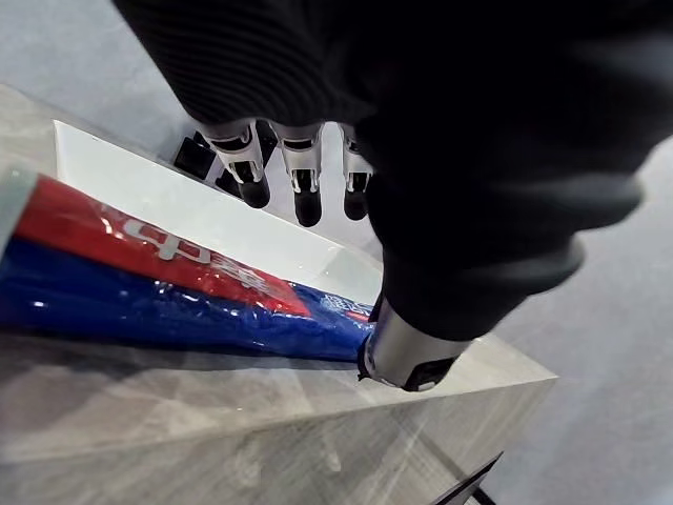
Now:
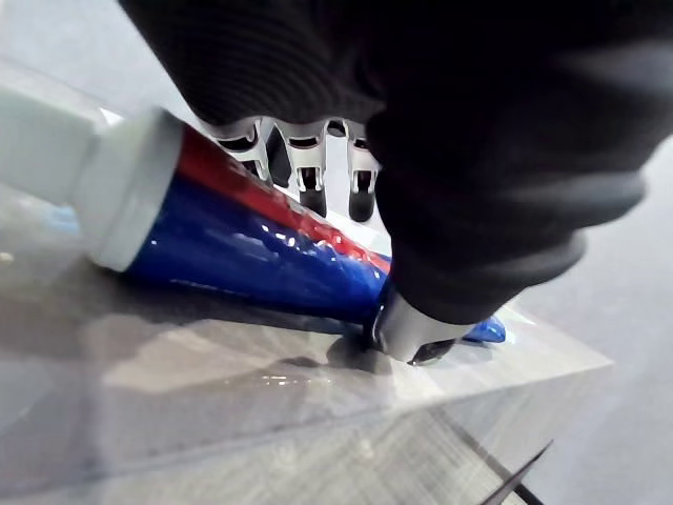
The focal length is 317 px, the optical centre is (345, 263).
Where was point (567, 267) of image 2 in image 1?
on the gripper
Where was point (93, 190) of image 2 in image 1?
out of view
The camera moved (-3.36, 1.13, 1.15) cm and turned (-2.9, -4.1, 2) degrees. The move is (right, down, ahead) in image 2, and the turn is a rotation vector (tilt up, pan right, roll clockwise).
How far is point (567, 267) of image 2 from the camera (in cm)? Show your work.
Match in image 1: it moves with the camera, so can't triangulate
Depth ≈ 6.7 cm
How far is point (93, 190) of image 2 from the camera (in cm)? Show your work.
Match in image 1: out of view, so can't triangulate
Depth ≈ 6.4 cm
